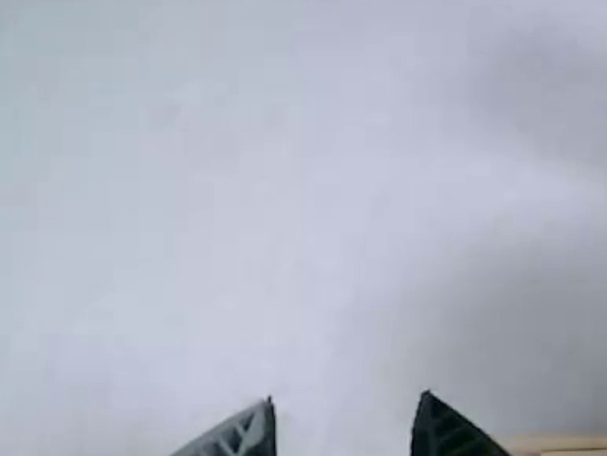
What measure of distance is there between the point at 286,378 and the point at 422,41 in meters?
0.204

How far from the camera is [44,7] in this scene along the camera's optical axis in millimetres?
483

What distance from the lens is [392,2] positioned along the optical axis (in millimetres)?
400

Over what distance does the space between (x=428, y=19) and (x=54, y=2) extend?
25.5 cm

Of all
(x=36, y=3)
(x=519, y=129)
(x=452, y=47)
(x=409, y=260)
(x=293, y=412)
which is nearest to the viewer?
(x=293, y=412)

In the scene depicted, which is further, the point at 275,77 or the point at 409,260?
the point at 275,77

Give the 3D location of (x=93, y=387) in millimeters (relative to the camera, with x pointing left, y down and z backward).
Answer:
(77, 58, -258)

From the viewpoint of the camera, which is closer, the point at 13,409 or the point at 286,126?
the point at 13,409

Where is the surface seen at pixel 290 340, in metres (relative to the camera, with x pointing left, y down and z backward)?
(0.005, 0.041, -0.255)

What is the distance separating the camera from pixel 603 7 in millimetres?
357

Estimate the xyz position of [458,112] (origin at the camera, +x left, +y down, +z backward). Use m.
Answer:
(-0.070, -0.052, -0.325)

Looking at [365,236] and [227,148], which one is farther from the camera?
[227,148]

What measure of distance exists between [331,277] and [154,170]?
0.116 m

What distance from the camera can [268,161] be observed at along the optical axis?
32.8cm

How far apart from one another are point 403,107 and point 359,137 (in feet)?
0.089

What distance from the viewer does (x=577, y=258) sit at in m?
0.255

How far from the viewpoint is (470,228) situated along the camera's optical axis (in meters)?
0.275

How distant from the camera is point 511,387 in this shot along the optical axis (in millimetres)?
224

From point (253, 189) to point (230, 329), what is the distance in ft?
0.251

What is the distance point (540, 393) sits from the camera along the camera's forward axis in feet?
0.723

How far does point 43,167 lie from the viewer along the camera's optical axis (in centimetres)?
36.0

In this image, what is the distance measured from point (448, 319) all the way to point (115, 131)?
0.680ft

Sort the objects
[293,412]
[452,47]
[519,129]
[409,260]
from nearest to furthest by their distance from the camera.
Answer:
[293,412], [409,260], [519,129], [452,47]
